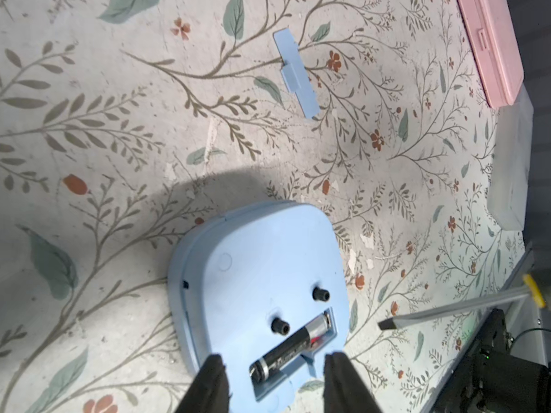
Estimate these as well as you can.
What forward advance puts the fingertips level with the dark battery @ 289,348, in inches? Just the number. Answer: 1.5
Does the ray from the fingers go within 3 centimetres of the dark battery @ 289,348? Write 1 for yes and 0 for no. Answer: 0
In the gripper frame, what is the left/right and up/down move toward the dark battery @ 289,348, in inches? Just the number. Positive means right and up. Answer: 0.3, -1.6
